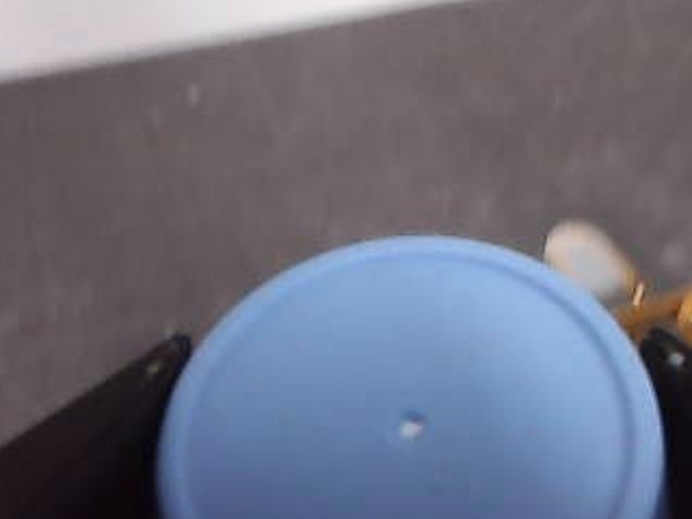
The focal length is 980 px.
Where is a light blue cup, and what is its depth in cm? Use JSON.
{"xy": [411, 468], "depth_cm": 9.9}
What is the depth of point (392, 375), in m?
0.11
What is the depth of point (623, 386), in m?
0.10
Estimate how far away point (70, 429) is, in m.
0.10
